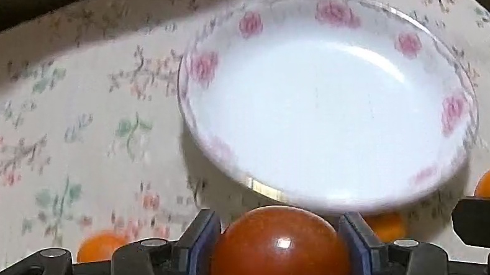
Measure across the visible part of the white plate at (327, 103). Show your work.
True size ≈ 17.9 cm
Opposite edges: (178, 90), (476, 117)
Size in the image = √((476 - 178)² + (117 - 90)²) = 299 px
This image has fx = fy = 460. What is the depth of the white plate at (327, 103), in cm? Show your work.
Depth = focal length × true size / size in the image = 460 × 17.9 / 299 = 27.5 cm
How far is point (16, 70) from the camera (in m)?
0.302
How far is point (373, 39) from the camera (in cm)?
33.6
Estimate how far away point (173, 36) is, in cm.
34.3
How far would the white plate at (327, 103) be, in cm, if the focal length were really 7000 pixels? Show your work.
Depth = focal length × true size / size in the image = 7000 × 17.9 / 299 = 419.1 cm
